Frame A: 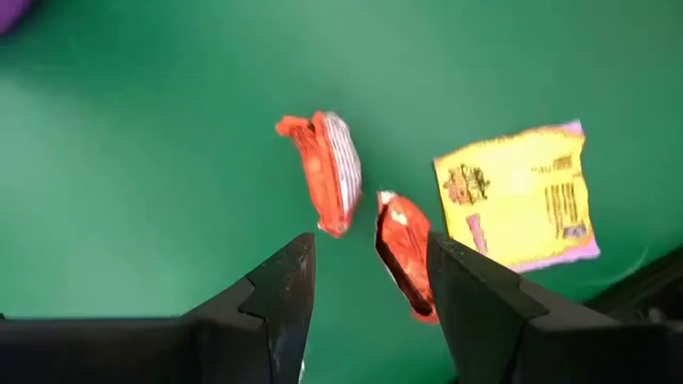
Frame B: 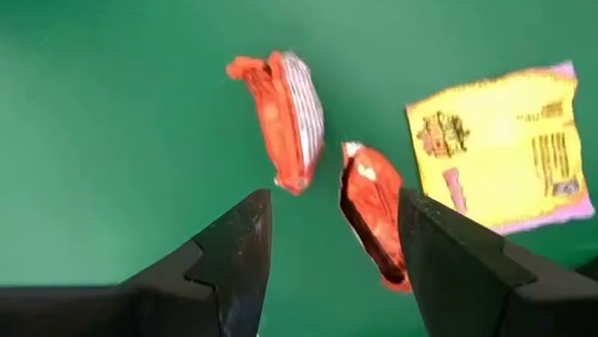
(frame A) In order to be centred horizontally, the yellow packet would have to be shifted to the left.
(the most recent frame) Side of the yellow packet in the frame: right.
